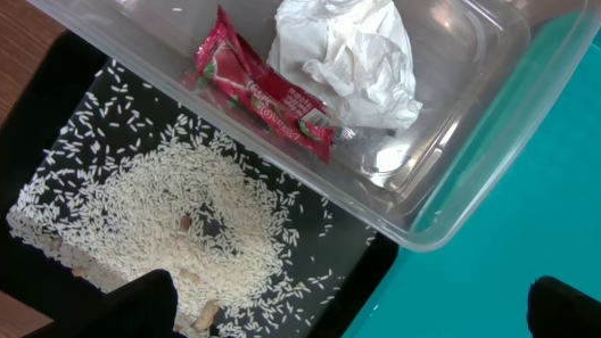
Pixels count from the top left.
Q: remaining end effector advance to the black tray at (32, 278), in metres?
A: 0.144 metres.
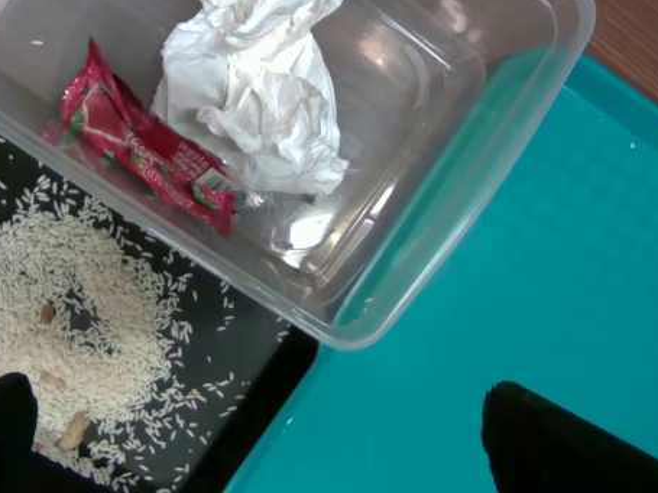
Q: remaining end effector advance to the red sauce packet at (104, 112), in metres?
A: 0.183 metres.
